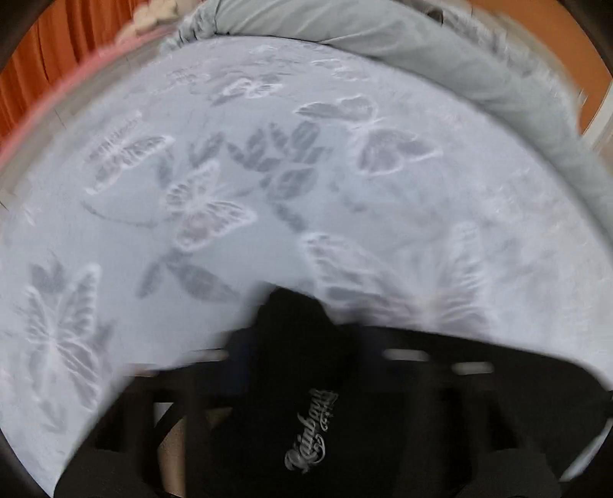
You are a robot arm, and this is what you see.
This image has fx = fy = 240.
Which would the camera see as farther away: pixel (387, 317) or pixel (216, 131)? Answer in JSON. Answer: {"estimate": "pixel (216, 131)"}
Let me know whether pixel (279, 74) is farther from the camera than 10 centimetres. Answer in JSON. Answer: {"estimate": true}
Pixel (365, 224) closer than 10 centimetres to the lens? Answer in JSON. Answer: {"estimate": false}
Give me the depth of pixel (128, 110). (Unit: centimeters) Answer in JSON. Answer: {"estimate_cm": 22.2}
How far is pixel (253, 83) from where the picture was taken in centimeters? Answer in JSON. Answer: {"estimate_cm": 25.0}
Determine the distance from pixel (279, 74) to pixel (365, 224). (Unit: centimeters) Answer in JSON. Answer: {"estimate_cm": 27.1}
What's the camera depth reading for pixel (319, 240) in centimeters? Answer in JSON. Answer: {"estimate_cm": 15.1}
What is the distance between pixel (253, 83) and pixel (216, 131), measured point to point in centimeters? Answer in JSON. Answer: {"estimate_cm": 12.1}
